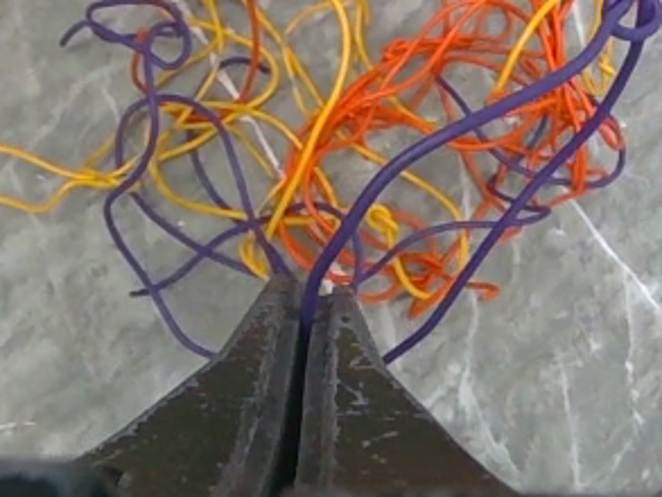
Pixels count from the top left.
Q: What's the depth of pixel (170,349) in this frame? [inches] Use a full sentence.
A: The distance from the camera to pixel (170,349) is 10.9 inches.
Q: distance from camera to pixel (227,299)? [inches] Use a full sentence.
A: From the viewpoint of this photo, pixel (227,299) is 11.2 inches away.
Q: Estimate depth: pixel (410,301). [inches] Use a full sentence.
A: Pixel (410,301) lies at roughly 11.7 inches from the camera.
